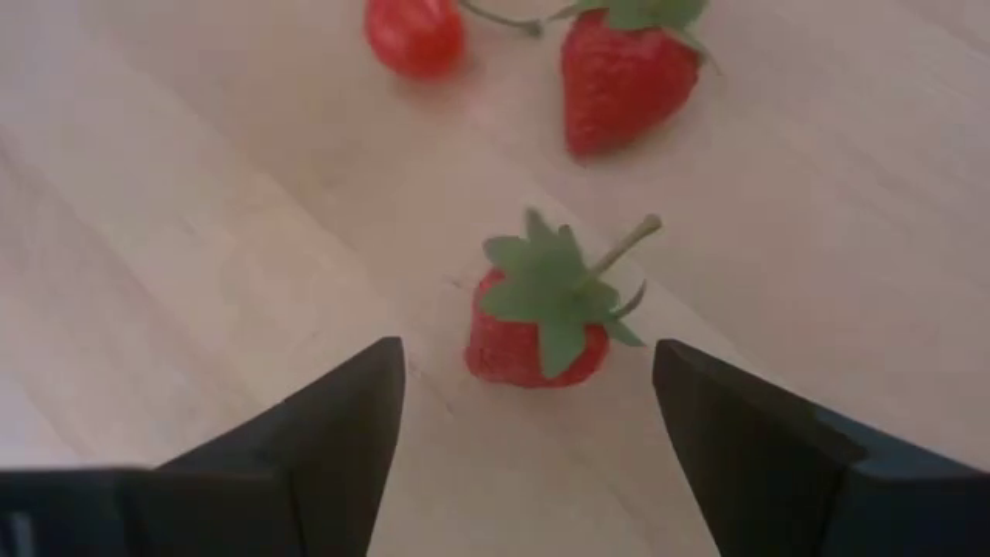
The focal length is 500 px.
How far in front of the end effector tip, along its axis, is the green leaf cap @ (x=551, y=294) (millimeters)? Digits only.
6

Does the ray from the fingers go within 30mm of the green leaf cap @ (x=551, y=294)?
Yes.

